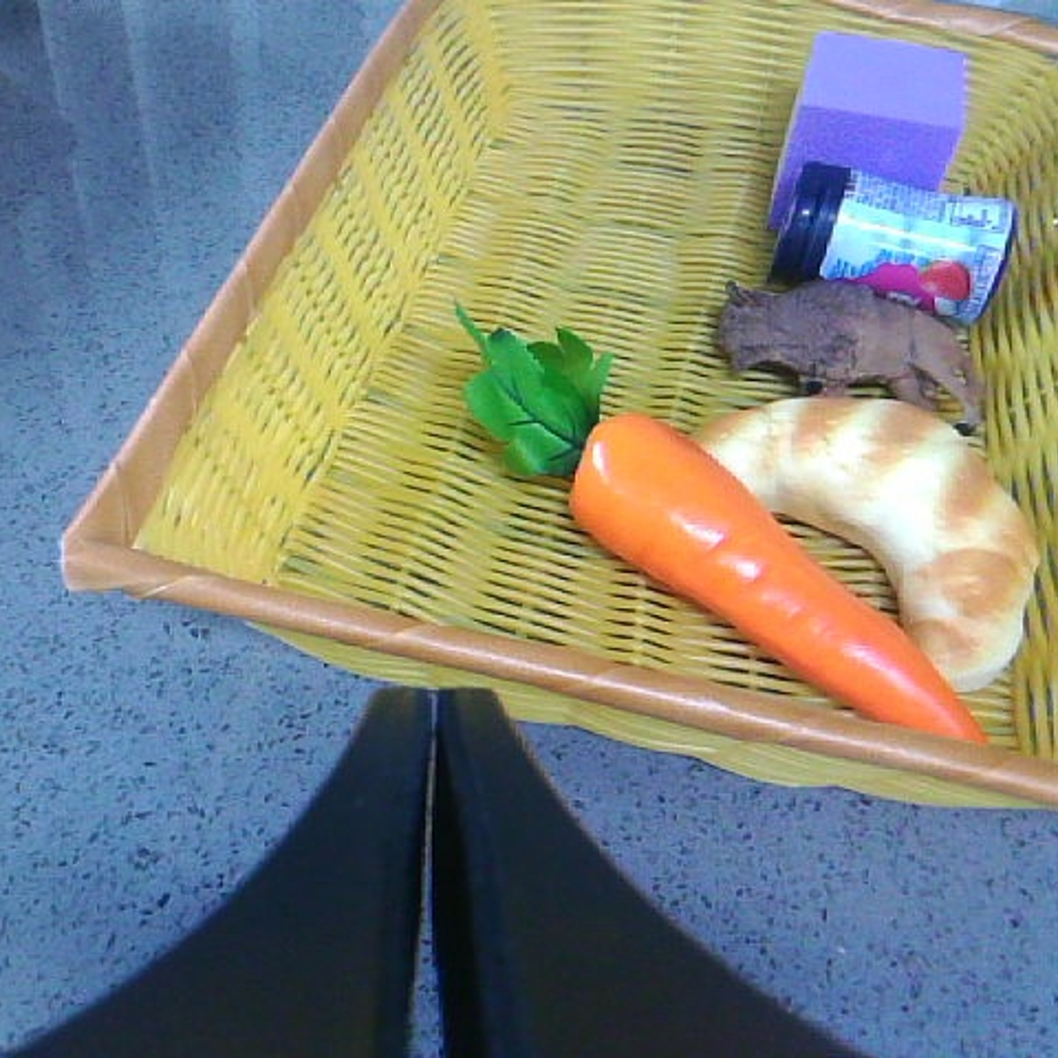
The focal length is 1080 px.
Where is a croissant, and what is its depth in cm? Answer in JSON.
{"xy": [904, 516], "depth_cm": 31.8}
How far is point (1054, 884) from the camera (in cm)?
28.8
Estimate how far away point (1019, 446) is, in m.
0.362
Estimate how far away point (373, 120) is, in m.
0.391
